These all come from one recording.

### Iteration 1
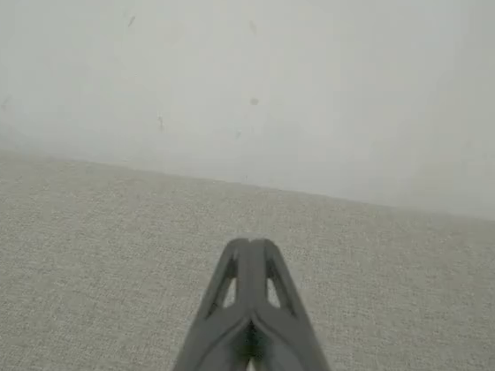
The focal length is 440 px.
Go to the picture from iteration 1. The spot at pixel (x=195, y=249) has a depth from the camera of 34.6 cm.

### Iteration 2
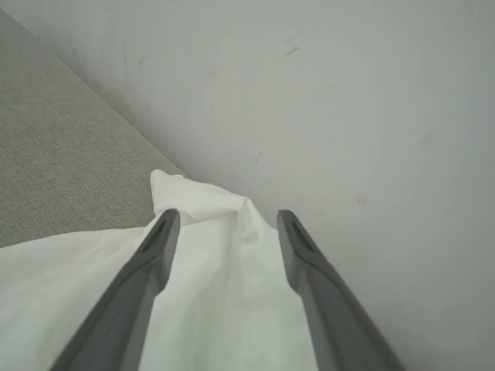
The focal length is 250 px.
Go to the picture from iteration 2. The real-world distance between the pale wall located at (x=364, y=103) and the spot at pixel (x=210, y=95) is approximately 17.5 cm.

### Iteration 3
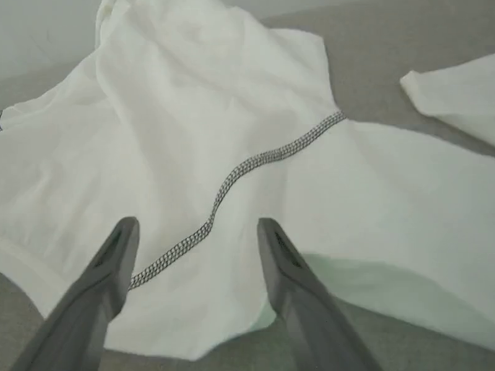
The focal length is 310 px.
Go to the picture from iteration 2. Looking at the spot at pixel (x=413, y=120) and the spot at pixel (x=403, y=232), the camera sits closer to the spot at pixel (x=413, y=120).

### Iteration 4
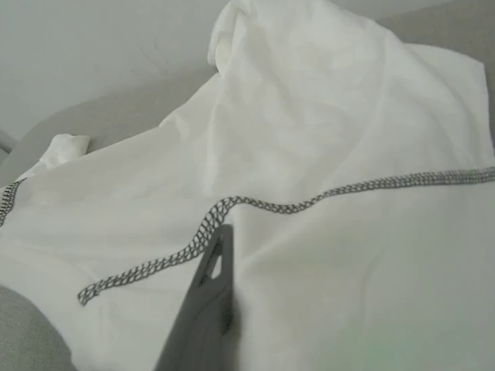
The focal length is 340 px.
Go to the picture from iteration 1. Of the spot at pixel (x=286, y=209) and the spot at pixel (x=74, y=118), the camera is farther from the spot at pixel (x=74, y=118).
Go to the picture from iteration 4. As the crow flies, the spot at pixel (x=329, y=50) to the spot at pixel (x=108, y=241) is 29.5 cm.
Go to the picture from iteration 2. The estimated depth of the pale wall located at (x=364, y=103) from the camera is 23.8 cm.
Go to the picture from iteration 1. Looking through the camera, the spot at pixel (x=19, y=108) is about 62.3 cm away.
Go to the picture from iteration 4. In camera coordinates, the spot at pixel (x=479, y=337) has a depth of 16.6 cm.
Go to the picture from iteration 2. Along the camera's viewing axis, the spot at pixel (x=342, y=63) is 23.0 cm out.
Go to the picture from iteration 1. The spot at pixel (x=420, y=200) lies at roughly 59.0 cm from the camera.
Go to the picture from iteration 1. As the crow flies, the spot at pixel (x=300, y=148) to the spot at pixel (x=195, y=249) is 27.8 cm.
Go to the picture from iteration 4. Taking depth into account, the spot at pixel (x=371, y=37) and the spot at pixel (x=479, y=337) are 29.3 cm apart.
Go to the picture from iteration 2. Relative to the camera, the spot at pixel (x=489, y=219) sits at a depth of 23.5 cm.
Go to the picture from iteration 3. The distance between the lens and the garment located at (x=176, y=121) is 24.2 cm.
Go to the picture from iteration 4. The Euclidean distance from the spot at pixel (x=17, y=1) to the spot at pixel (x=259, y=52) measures 53.1 cm.
